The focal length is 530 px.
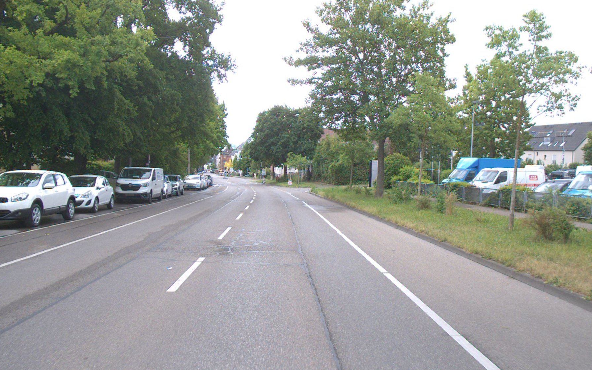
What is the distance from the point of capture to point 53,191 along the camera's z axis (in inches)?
651

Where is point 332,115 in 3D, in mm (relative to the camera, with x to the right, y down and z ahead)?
(2227, -3979, 31936)

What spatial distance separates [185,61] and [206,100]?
11.1ft

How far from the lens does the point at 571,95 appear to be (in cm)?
1344

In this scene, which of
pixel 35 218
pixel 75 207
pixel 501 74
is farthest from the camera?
pixel 75 207

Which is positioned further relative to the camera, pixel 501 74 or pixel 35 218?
pixel 35 218

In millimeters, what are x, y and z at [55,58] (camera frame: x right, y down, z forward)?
(-10364, -5199, 22807)

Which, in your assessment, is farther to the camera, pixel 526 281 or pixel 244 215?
pixel 244 215

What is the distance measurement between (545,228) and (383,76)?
59.1ft

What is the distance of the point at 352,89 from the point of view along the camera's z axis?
28.1 m

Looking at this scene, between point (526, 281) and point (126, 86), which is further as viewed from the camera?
point (126, 86)

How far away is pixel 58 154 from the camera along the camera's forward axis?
99.3 feet

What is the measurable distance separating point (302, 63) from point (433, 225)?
17534 mm

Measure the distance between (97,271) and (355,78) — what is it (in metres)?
22.3

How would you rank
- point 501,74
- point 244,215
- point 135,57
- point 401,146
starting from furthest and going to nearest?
1. point 401,146
2. point 135,57
3. point 244,215
4. point 501,74

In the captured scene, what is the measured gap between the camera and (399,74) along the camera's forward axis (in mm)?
30895

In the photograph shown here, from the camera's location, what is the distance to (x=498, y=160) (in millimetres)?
42261

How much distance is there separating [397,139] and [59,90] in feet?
55.4

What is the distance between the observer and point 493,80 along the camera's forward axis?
44.1 ft

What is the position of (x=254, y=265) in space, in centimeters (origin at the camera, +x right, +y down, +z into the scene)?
(-72, 134, 934)

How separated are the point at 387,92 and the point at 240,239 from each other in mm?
16762

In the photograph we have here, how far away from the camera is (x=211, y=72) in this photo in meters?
42.0

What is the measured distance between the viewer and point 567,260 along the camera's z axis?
895 centimetres
